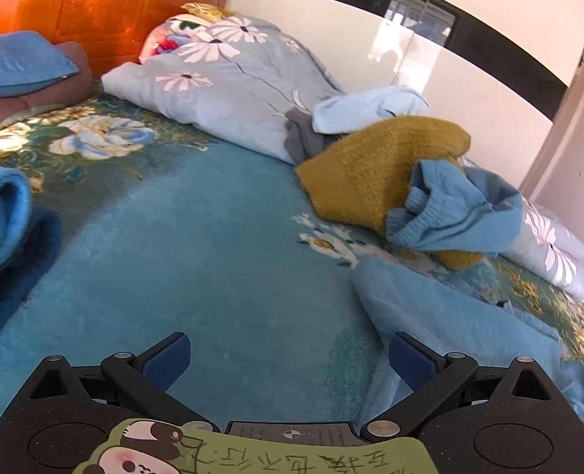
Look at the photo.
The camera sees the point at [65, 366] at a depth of 7 cm.
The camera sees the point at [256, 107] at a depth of 60 cm.
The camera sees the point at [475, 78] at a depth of 142 cm.
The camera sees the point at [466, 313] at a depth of 31 cm.
